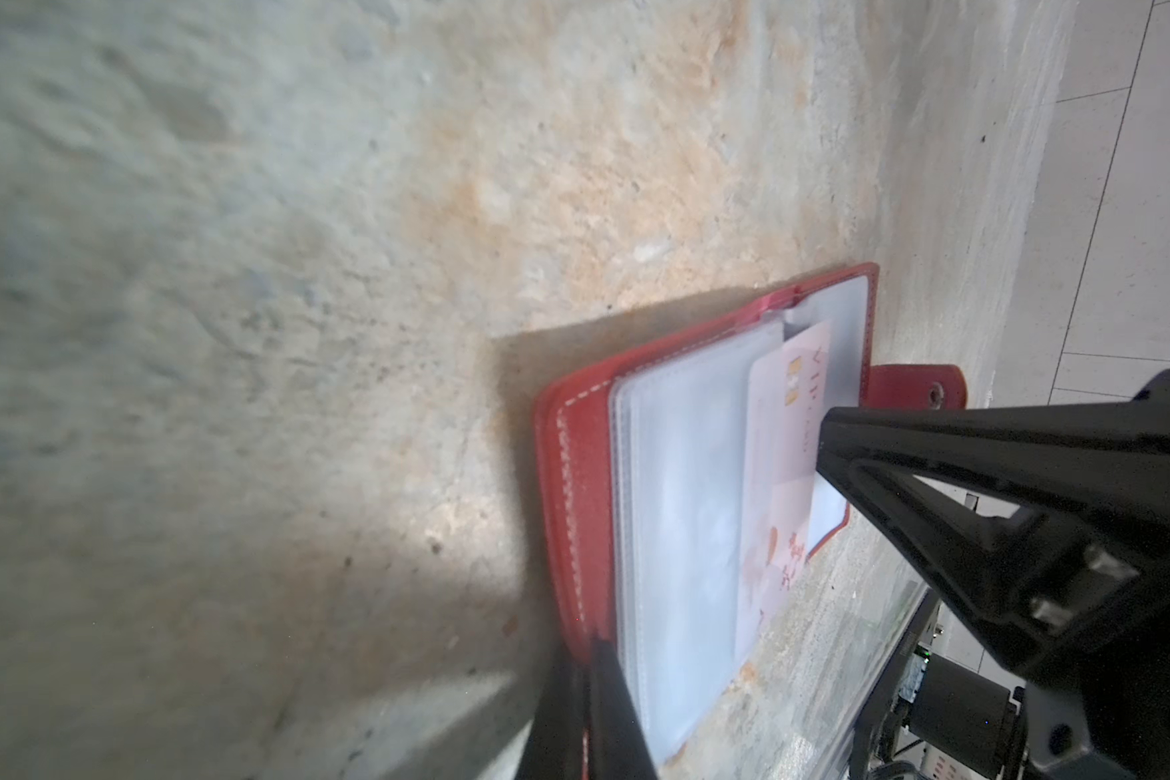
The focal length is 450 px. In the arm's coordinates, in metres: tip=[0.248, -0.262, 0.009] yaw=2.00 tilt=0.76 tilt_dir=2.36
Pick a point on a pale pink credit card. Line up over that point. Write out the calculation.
Pale pink credit card: pixel (786, 376)
Where the gripper would land: (573, 659)
Error right in the image ≈ 0.073 m
Error up in the image ≈ 0.050 m
Image right, in the arm's axes = (cos(yaw), sin(yaw)) = (cos(2.00), sin(2.00)) = (-0.416, 0.909)
Image up, in the arm's axes = (-sin(yaw), cos(yaw)) = (-0.909, -0.416)
Move = error right × image right + error up × image up = 0.073 × (-0.416, 0.909) + 0.050 × (-0.909, -0.416) = (-0.076, 0.046) m
Goal = tip + move = (0.248, -0.262) + (-0.076, 0.046) = (0.172, -0.216) m
Length of the move = √((-0.076)² + 0.046²) = 0.089 m
Lined up already (within 0.02 m)? 0.089 ≥ 0.02, so no
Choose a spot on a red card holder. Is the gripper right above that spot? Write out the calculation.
Red card holder: pixel (570, 415)
Where the gripper would land: (573, 659)
Error right in the image ≈ -0.006 m
Error up in the image ≈ 0.052 m
Image right, in the arm's axes = (cos(yaw), sin(yaw)) = (cos(2.00), sin(2.00)) = (-0.416, 0.909)
Image up, in the arm's axes = (-sin(yaw), cos(yaw)) = (-0.909, -0.416)
Move = error right × image right + error up × image up = -0.006 × (-0.416, 0.909) + 0.052 × (-0.909, -0.416) = (-0.045, -0.027) m
Goal = tip + move = (0.248, -0.262) + (-0.045, -0.027) = (0.203, -0.289) m
Length of the move = √((-0.045)² + (-0.027)²) = 0.052 m
Lined up (within 0.02 m)? 0.052 ≥ 0.02, so no
